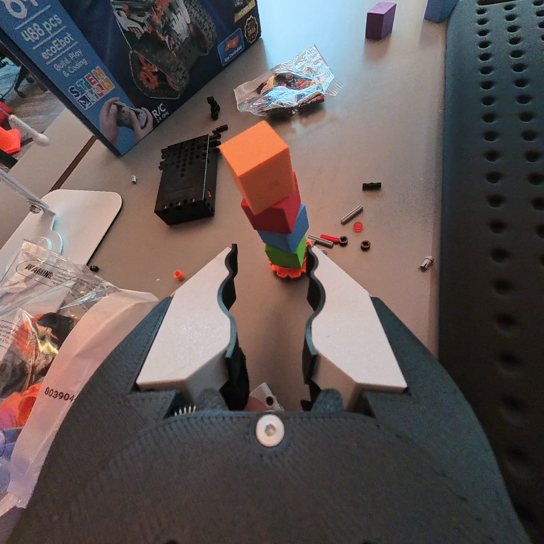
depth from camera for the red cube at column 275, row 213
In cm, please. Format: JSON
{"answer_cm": 12.2}
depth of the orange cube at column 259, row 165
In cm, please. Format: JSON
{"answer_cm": 9.7}
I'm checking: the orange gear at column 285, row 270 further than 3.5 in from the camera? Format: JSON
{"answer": true}
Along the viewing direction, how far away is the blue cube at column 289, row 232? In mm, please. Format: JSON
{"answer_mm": 137}
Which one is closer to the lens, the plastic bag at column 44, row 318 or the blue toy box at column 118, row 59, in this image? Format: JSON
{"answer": "plastic bag"}
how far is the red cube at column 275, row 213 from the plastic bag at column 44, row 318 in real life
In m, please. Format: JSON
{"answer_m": 0.236}
